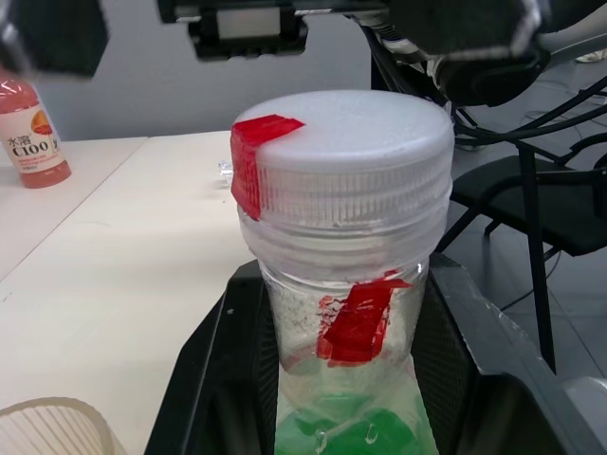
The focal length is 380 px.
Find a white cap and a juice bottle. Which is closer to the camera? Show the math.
White cap: at (365, 168), depth ≈ 5.3 cm
Juice bottle: at (30, 142), depth ≈ 48.5 cm
Compare the depths: 5.3 < 48.5
Answer: white cap
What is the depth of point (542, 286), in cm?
84.0
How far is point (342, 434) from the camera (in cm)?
8.8
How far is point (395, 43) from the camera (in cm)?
24.7
